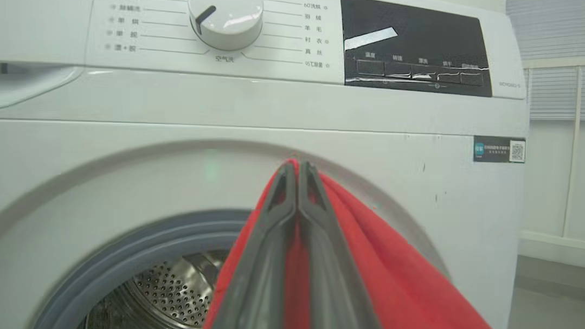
The black display at (417,47) from point (210,85), distance?
A: 18 centimetres
B: 38 centimetres
A: 18 centimetres
Tell me the distance from the camera to the black display at (417,47).
A: 42 centimetres
B: 23 centimetres
B: 23 centimetres
Between point (50,68) and point (92,286), which is nearer the lens?
A: point (50,68)
B: point (92,286)
A: point (50,68)
What's the extra depth of point (494,319) beyond point (318,19)?
A: 2 centimetres
B: 3 centimetres
C: 11 centimetres
D: 6 centimetres
D: 6 centimetres
Any idea how far point (366,191) is from point (92,286)?
A: 52 centimetres
B: 24 centimetres
C: 35 centimetres
D: 77 centimetres
B: 24 centimetres
Which is the far one, point (366,191) or point (582,105)?
A: point (366,191)
B: point (582,105)
B: point (582,105)
